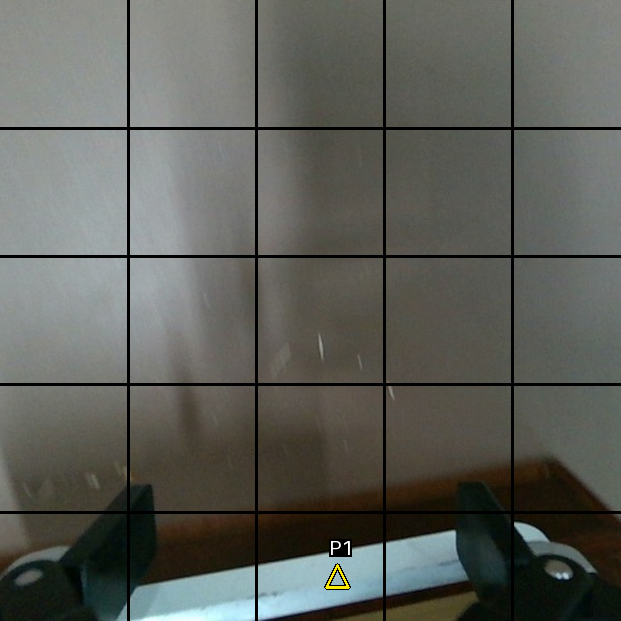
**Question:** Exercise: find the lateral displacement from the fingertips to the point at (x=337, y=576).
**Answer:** 0.010 m to the right

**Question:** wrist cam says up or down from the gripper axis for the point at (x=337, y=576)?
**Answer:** down

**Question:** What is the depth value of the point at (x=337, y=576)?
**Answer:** 0.170 m

